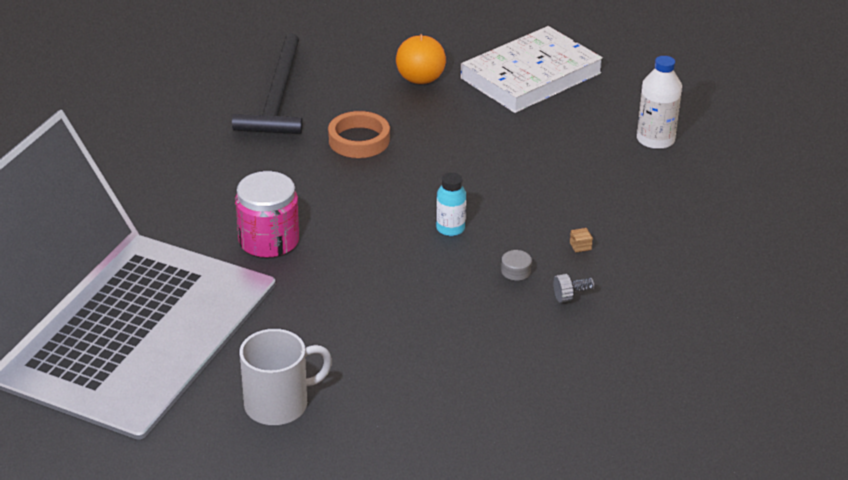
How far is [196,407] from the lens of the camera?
2.05 meters

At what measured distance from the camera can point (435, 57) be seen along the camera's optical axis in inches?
103.61

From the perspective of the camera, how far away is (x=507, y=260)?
226.1 cm

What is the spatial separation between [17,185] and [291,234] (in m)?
0.39

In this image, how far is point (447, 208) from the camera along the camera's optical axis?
231.6 cm

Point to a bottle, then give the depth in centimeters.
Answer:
(659, 105), 248.3 centimeters

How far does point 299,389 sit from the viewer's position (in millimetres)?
2014

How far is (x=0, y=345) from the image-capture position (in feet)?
6.86

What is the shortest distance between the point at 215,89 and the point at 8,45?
39.8cm

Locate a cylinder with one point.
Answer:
(516, 265)

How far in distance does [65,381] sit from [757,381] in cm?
91.0

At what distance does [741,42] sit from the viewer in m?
2.80

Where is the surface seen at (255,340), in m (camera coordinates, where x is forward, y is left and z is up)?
(2.032, 0.216, -0.129)

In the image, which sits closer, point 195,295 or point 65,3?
point 195,295

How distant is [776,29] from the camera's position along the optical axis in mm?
2833

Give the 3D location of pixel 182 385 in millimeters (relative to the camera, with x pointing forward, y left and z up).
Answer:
(2066, 314, -189)

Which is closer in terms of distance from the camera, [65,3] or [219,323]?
[219,323]

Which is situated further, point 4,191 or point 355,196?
point 355,196

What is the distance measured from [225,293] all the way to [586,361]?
510 millimetres
